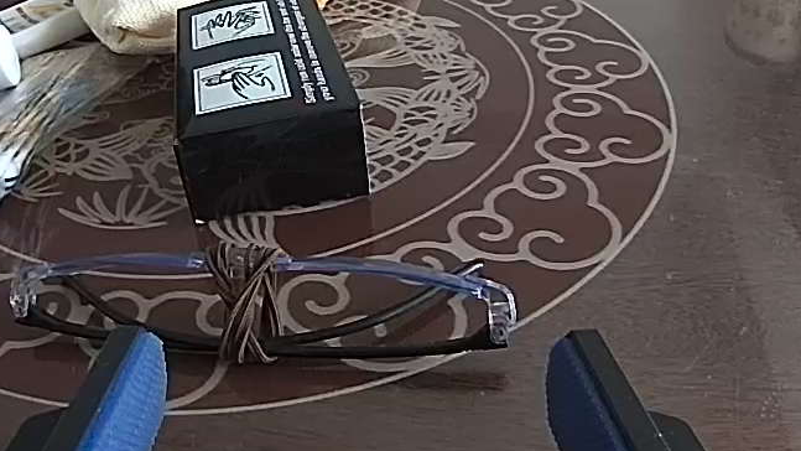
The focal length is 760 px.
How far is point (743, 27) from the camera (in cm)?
33.7
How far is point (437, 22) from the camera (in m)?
0.354
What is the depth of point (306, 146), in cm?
23.6
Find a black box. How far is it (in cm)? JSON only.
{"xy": [271, 126], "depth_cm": 23.1}
